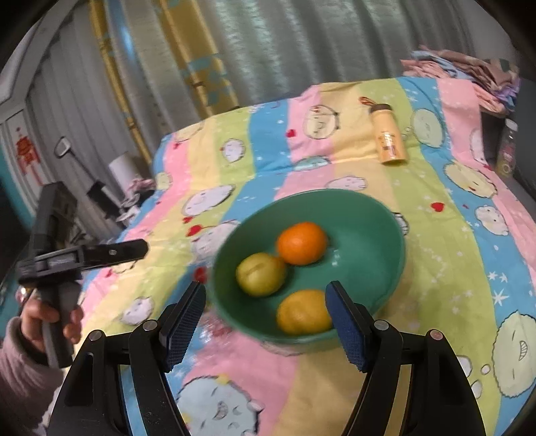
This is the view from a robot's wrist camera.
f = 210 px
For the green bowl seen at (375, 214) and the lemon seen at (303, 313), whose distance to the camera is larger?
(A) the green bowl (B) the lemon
(A)

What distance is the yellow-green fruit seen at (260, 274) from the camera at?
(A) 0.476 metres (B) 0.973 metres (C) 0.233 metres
(C)

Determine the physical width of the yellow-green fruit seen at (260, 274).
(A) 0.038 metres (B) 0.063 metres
(B)

